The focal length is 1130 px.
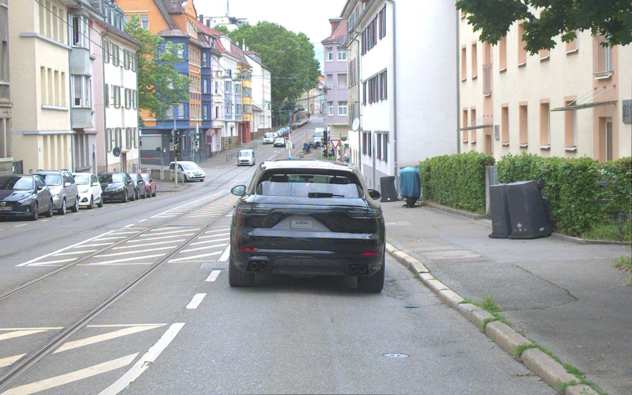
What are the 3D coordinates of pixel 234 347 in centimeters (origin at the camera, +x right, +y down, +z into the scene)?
(-67, 129, 954)

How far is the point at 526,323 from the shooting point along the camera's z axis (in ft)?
33.8

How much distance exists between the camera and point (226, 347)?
9470mm

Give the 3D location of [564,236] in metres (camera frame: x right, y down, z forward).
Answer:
(4.44, 0.75, 19.96)

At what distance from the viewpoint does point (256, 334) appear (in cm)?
1030

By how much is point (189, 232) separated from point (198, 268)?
897 centimetres

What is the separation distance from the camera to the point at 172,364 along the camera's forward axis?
869 cm

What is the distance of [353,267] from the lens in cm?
1328

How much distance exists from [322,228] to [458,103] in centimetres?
3775

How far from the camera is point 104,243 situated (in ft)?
73.9

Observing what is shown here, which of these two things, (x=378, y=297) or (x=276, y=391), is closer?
(x=276, y=391)

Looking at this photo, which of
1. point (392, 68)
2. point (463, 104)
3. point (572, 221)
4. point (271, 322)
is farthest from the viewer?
point (392, 68)

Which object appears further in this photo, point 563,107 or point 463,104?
point 463,104

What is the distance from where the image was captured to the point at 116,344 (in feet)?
31.9

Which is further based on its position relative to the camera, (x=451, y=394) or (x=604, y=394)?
(x=451, y=394)

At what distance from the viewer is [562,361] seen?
8370 millimetres

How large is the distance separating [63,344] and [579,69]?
22.5m

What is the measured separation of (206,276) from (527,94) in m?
23.5

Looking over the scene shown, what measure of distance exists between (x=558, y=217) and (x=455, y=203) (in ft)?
45.2

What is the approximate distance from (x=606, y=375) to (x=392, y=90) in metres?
45.9

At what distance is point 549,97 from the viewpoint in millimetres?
33658

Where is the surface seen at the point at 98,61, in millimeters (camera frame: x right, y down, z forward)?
(-12221, -7464, 64019)

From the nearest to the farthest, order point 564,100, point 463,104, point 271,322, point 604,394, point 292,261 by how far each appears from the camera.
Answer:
point 604,394
point 271,322
point 292,261
point 564,100
point 463,104
